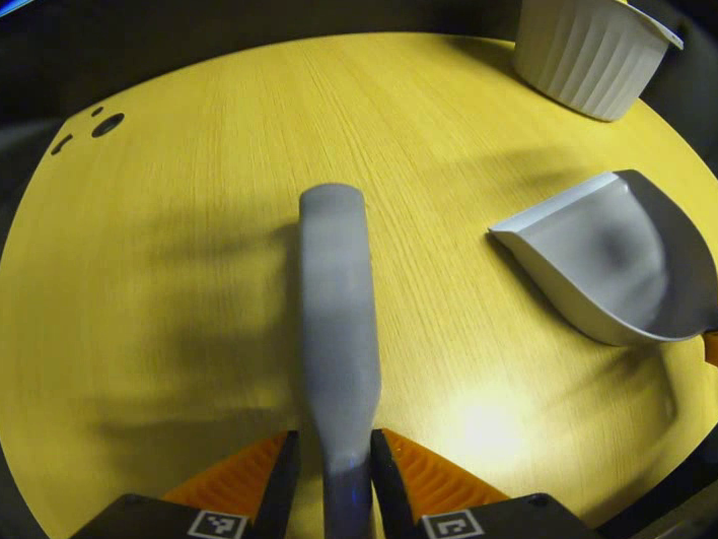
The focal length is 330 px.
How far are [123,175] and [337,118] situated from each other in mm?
232

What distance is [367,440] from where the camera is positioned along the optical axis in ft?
0.382

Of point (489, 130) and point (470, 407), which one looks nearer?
point (470, 407)

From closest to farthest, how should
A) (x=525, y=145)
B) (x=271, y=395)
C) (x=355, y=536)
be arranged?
(x=355, y=536) < (x=271, y=395) < (x=525, y=145)

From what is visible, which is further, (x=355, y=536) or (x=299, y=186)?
(x=299, y=186)

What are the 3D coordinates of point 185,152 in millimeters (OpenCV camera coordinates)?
(-170, -136, 272)

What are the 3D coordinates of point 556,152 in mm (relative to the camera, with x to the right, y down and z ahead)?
(214, -146, 283)

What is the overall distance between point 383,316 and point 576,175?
0.266 meters

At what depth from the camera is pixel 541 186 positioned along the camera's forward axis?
25.9 centimetres

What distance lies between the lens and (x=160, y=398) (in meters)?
0.177

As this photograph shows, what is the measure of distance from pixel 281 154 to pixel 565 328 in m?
0.281

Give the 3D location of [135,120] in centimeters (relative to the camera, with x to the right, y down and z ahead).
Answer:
(-28.0, -22.8, 30.3)

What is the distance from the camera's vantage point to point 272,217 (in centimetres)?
23.4

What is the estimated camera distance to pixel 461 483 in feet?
0.274

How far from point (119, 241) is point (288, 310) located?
177 mm

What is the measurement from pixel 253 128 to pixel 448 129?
192 mm

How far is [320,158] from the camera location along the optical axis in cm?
25.9

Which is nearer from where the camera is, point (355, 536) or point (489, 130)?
point (355, 536)

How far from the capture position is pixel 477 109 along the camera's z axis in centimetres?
30.6

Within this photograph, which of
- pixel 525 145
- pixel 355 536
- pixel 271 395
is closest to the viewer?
pixel 355 536

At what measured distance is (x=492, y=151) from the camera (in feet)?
0.911

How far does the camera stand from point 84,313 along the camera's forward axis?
0.659 ft

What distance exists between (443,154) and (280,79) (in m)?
0.223
